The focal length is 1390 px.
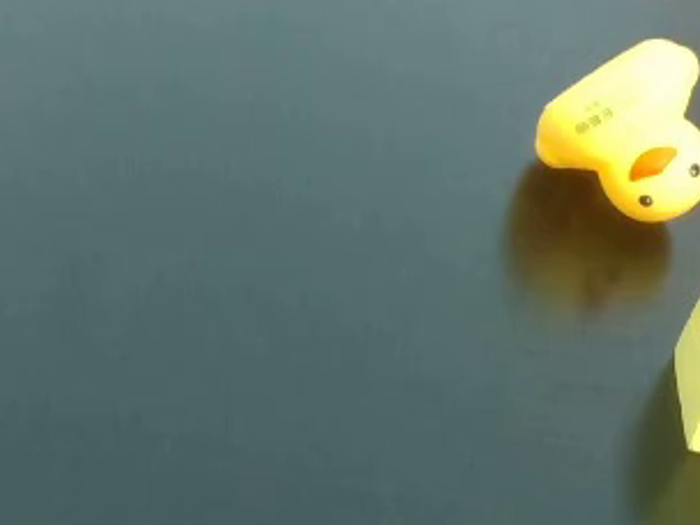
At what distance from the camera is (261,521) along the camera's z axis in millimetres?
286

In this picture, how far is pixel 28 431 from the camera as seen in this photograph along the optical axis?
11.47 inches

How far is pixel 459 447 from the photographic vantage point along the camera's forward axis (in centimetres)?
31.7

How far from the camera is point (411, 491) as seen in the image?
0.993 feet

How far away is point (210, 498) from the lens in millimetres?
288

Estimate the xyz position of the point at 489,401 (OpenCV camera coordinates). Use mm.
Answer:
(33, 33, 332)

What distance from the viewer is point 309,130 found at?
1.348 feet

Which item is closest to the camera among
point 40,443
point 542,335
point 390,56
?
point 40,443

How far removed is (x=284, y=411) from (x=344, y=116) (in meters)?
0.134

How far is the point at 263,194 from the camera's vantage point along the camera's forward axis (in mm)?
380

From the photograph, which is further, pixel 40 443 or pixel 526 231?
pixel 526 231

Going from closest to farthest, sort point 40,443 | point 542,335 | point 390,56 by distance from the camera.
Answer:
point 40,443 < point 542,335 < point 390,56

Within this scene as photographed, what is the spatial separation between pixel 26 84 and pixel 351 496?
0.172 metres

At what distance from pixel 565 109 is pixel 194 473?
162 mm

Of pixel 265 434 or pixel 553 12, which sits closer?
pixel 265 434

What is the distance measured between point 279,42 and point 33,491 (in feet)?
0.691

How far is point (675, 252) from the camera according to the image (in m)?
0.401

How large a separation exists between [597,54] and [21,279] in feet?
0.783

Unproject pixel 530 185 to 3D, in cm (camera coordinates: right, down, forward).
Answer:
(5.2, -2.2, 41.2)

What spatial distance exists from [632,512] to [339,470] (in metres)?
0.066

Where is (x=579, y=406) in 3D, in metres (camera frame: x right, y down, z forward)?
(0.055, 0.035, 0.338)

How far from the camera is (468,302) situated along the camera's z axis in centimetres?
36.2

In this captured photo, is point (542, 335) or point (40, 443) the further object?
point (542, 335)
